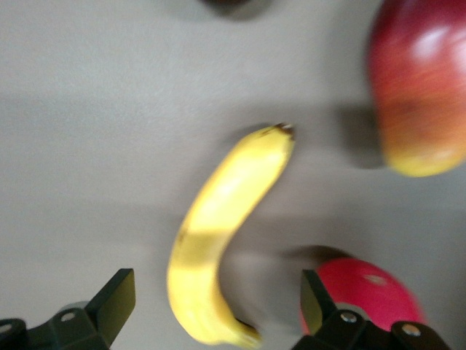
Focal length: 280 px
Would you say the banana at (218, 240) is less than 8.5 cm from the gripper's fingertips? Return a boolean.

true

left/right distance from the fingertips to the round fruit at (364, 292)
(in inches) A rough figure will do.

right: 4 in

